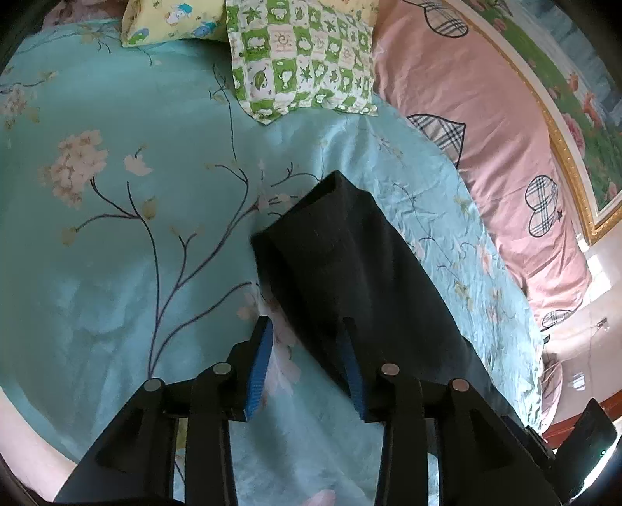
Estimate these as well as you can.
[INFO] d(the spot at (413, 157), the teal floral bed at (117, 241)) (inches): 21.1
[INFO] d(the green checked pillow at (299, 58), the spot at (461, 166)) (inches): 19.8
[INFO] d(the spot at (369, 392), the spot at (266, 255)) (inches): 4.9
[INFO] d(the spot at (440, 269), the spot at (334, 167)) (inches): 8.9
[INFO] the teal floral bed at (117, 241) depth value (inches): 4.5
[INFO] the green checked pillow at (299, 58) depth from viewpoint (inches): 9.5
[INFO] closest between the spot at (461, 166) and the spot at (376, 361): spot at (376, 361)
